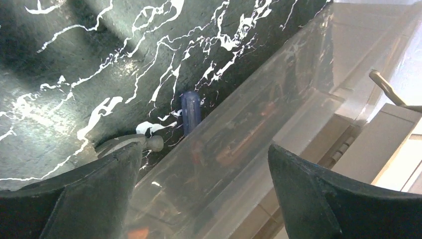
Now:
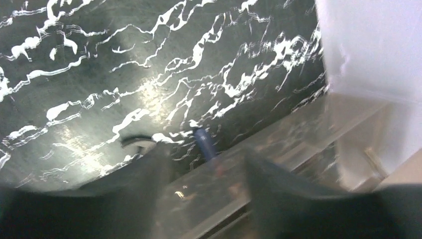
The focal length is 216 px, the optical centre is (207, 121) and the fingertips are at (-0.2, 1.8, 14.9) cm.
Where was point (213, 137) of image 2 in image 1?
[210, 107]
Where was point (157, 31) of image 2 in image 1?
out of view
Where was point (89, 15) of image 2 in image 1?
out of view
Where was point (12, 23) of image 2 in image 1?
out of view
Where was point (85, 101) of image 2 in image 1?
[14, 110]
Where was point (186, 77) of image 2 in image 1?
[166, 35]
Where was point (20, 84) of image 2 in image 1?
out of view
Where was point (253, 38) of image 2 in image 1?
out of view
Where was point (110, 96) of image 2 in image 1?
[55, 92]
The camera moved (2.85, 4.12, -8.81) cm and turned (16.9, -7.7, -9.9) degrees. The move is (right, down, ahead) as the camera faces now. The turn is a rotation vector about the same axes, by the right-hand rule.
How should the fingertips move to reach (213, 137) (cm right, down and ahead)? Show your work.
Match in image 1: (210, 107)
Lens distortion: small
With the camera's turn undone = (210, 107) rotated by (-16.9, 7.7, 9.9) degrees = (237, 175)
Parallax in y = 175 - 137 = 38 px
Pixels from centre = 175 - 121 = 54 px
Depth = (focal length * move down - pixels from centre * move ahead) / parallax = (216 * 4.12 - 54 * (-8.81)) / 38 = (889.92 - (-475.74)) / 38 = 1365.66 / 38 = 35.9 cm
Right of the camera = (x - centre x) * depth / focal length = (213 - 207) * 35.9 / 216 = 1.0 cm
Down from the camera = (y - centre y) * depth / focal length = (137 - 121) * 35.9 / 216 = 2.7 cm
From the fingertips = (right, down, depth) - fingertips = (1.0, 2.7, 35.9) - (-0.2, 1.8, 14.9) = (1.2, 0.9, 21.0) cm
Would closing now pinch that exact spot? no
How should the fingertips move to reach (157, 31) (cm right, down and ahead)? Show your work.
Match in image 1: out of view, so can't triangulate
Estimated depth: about 26.8 cm
Right of the camera: about -6.3 cm
Down from the camera: about -11.3 cm
From the fingertips = (right, down, depth) - fingertips = (-6.3, -11.3, 26.8) - (-0.2, 1.8, 14.9) = (-6.1, -13.1, 11.9) cm
Would closing now pinch that exact spot? no
